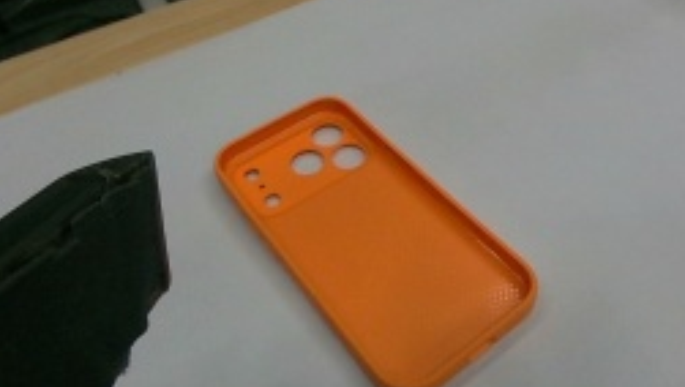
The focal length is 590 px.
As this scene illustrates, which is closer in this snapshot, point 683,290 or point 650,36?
point 683,290

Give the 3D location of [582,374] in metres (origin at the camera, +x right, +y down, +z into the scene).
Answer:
(0.087, 0.066, 0.210)

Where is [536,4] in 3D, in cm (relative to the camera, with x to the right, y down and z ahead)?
(12.7, -12.4, 37.0)

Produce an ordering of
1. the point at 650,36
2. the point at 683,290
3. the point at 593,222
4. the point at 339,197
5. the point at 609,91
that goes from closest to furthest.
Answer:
the point at 683,290 → the point at 593,222 → the point at 339,197 → the point at 609,91 → the point at 650,36

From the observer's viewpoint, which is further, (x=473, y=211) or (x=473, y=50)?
(x=473, y=50)

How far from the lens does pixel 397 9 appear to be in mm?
383

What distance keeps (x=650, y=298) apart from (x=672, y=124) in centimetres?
10.7

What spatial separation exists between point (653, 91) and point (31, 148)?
0.335 m

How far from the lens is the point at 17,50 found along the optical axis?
1611 mm

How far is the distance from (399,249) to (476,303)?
0.041 m

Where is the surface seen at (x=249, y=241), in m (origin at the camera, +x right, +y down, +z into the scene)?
(-0.040, 0.021, 0.271)

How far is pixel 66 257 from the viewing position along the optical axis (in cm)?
7.0

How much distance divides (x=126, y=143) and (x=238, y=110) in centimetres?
6.0

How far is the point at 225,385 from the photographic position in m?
0.228

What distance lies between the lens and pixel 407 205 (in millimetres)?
270

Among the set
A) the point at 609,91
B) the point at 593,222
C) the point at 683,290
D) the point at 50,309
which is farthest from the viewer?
the point at 609,91

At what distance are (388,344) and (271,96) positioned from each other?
0.548ft

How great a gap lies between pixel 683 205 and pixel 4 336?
26.5 cm

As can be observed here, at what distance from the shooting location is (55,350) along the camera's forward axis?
70 millimetres

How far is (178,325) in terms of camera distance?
248 millimetres

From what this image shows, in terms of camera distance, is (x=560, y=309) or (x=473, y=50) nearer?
(x=560, y=309)

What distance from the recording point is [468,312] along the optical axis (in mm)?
231

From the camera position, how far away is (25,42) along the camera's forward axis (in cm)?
163.7
